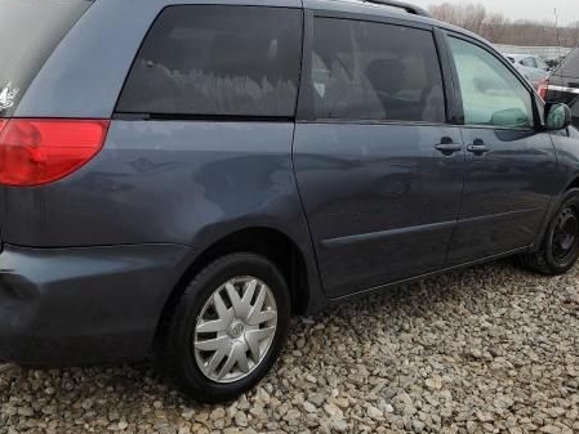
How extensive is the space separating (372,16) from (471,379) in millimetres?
1859

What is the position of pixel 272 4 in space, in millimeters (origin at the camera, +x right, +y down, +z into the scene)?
(-72, -920, 2630)

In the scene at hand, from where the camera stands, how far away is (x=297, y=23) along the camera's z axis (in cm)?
270

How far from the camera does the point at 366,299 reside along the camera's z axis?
3.88 metres

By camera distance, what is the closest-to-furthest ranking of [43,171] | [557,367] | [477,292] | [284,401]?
[43,171]
[284,401]
[557,367]
[477,292]

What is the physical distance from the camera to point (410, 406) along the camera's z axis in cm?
284

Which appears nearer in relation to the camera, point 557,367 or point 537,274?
point 557,367

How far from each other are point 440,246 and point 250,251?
1.31 meters

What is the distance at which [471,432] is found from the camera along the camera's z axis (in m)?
2.71

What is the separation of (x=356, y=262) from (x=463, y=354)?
86 cm

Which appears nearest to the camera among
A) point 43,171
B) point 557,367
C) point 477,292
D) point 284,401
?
point 43,171

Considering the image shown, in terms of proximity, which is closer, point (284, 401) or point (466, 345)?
point (284, 401)

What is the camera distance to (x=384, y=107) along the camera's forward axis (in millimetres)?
3064

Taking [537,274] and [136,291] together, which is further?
[537,274]

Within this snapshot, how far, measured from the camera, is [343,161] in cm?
277

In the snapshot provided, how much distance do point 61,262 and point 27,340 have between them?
0.30 metres

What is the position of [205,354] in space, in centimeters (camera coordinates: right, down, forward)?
(-35, 57, 256)

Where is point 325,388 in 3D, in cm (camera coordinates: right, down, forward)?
(16, 79, 291)

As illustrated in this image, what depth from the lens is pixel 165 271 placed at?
2.23 metres

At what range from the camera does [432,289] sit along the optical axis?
4154 mm

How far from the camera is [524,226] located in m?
4.10

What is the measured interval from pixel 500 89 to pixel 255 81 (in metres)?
2.01

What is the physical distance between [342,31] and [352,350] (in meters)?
1.61
